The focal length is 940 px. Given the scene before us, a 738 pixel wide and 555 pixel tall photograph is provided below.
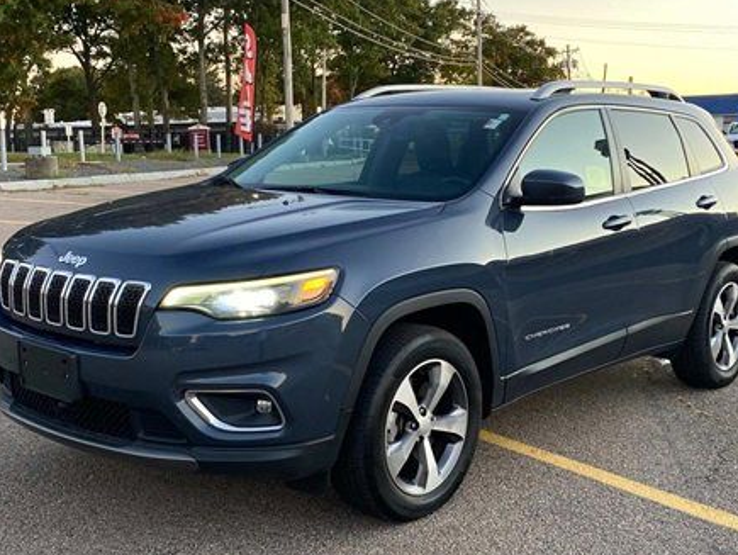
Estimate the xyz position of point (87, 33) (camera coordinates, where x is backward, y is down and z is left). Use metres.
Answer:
(-46.45, -12.03, 13.86)

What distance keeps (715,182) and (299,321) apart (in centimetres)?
335

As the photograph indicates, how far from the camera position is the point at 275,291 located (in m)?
3.19

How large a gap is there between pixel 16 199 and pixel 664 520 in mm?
15591

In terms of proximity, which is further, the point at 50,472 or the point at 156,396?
the point at 50,472

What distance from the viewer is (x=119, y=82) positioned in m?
64.9

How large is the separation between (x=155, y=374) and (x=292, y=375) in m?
0.46

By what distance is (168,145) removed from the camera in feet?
129

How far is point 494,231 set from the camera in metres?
3.90

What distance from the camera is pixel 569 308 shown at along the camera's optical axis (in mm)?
4265

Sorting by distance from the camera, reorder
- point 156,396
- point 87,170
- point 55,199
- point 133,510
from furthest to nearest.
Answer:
point 87,170
point 55,199
point 133,510
point 156,396

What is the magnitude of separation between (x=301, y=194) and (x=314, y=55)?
5090cm

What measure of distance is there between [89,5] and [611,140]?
3626cm

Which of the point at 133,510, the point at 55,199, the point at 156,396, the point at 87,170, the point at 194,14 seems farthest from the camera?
the point at 194,14

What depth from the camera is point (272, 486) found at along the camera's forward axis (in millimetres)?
4008

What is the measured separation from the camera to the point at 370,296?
335 centimetres

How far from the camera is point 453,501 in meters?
3.89

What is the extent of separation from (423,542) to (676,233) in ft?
7.93

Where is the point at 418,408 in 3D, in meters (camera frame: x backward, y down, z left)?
(-3.66, 0.51, -0.19)

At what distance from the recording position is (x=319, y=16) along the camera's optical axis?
152 feet

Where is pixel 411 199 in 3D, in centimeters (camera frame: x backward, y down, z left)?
(-402, -34, -18)

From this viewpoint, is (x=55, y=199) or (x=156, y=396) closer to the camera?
(x=156, y=396)
